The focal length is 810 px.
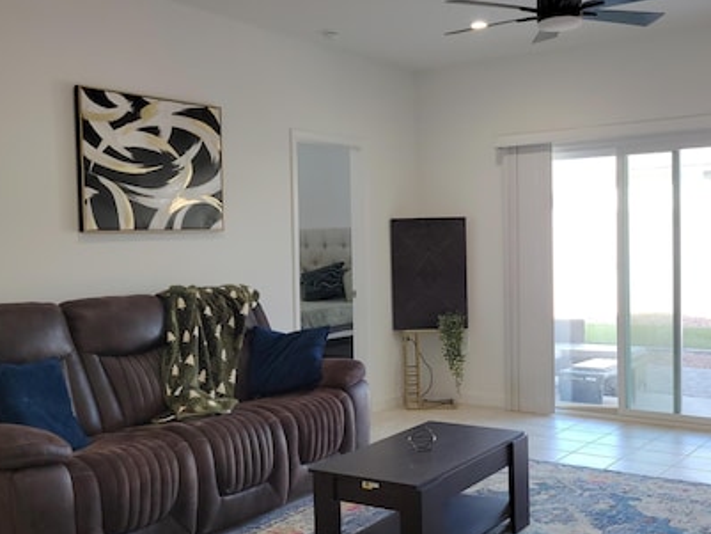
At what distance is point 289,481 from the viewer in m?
3.97

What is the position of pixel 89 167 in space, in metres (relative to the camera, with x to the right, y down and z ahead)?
(-1.37, -0.51, 4.24)

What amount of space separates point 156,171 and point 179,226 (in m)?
0.35

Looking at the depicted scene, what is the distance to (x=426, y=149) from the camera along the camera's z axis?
22.0ft

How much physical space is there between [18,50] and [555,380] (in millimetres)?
4288

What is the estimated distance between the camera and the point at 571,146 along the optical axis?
6003 millimetres

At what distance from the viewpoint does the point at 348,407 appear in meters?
4.32

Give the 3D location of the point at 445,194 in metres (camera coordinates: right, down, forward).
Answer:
(0.74, -0.59, 6.60)

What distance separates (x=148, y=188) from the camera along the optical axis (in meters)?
4.54

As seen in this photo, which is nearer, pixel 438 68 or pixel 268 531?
pixel 268 531

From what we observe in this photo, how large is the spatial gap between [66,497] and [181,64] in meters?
2.71

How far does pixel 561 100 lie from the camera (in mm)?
5981

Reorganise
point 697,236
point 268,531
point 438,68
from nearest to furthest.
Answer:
point 268,531
point 697,236
point 438,68

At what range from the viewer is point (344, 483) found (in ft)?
10.2

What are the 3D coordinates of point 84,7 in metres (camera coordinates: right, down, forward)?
(-1.40, -1.34, 4.27)

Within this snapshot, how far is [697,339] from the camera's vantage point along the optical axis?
5.56m

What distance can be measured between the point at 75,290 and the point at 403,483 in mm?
2175

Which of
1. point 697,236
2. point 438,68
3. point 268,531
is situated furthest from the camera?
point 438,68

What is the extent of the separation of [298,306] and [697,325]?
276 centimetres

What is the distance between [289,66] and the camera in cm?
552

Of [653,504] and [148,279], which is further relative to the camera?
[148,279]

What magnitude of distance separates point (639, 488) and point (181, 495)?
2.29 meters

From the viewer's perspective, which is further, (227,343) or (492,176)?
(492,176)
